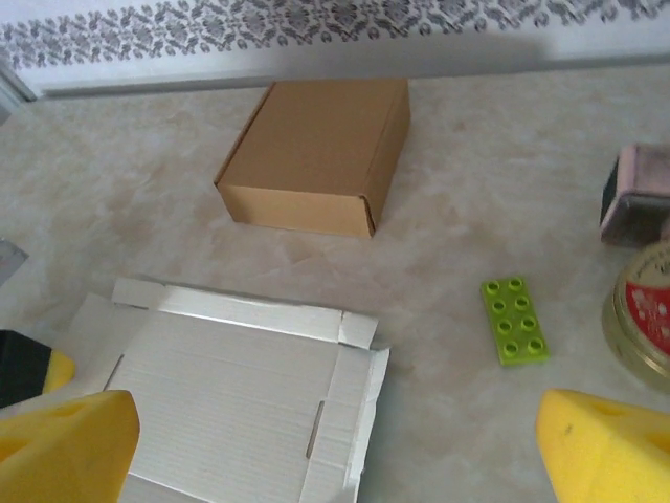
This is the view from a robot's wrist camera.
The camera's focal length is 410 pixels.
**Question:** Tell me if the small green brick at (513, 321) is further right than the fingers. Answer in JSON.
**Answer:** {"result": true}

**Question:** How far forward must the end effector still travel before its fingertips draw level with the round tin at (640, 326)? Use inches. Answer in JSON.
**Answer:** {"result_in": 5.2}

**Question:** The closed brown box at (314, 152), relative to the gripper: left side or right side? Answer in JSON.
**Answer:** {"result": "left"}

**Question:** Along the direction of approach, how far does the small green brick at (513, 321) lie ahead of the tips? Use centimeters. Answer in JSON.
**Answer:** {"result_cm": 17.1}

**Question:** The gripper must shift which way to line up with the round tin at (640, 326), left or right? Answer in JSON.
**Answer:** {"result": "right"}

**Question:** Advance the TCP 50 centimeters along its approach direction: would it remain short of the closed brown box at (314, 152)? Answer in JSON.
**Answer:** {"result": false}

